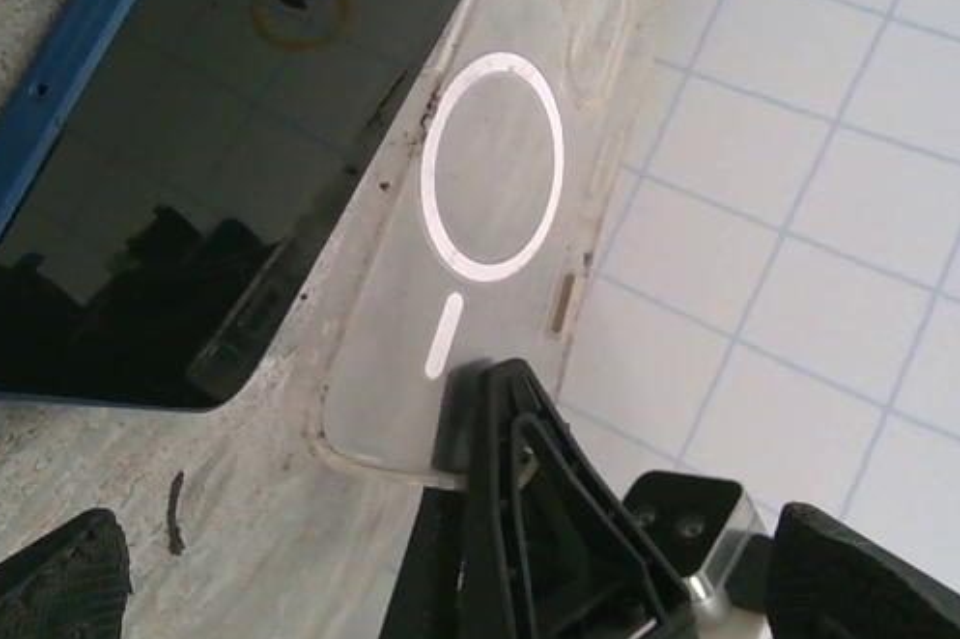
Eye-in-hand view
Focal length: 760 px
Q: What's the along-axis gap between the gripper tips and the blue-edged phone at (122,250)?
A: 18mm
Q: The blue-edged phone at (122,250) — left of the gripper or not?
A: yes
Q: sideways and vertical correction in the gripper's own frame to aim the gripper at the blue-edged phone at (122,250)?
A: left by 42mm, up by 33mm
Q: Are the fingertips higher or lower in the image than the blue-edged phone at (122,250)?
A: lower
